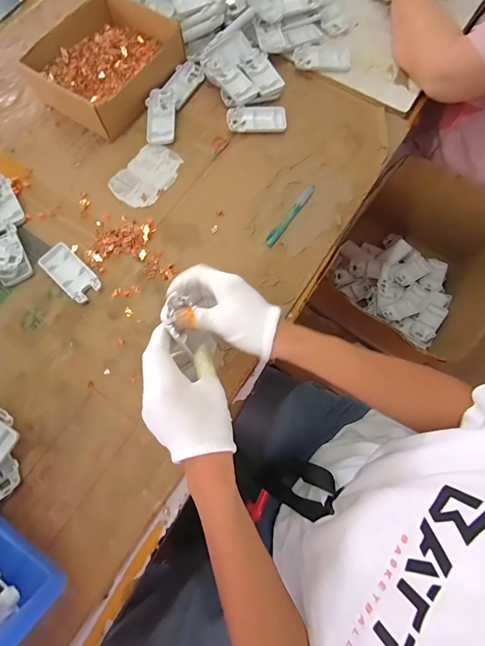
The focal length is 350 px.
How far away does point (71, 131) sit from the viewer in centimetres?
55.7

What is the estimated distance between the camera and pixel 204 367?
363 millimetres

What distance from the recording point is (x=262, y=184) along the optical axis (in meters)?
0.54

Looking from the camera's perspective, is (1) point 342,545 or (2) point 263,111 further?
(2) point 263,111

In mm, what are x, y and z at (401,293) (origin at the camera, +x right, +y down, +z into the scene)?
(365, -71, 827)

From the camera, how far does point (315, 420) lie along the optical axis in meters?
0.58

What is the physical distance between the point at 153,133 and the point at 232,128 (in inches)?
5.01

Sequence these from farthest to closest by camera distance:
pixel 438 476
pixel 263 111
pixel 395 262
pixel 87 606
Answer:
pixel 395 262 > pixel 263 111 > pixel 87 606 > pixel 438 476

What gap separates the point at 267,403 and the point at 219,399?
10.85 inches

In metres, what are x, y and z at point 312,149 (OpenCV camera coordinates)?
(0.114, -0.284, 0.564)

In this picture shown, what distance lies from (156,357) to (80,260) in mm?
243

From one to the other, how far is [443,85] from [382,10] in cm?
20.0

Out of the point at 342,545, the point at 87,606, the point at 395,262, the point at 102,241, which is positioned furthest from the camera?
the point at 395,262

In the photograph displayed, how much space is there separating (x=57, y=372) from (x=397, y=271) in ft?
2.44

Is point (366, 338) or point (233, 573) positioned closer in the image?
point (233, 573)

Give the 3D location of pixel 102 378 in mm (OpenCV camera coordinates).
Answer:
(-188, 73, 467)

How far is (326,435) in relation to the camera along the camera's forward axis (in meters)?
0.58

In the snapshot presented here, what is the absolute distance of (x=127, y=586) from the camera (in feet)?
1.36

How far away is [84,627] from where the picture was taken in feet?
1.30

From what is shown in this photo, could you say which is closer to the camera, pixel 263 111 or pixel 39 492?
pixel 39 492

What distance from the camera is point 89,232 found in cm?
51.1

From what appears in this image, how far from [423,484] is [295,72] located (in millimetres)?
625

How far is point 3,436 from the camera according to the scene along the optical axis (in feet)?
1.36
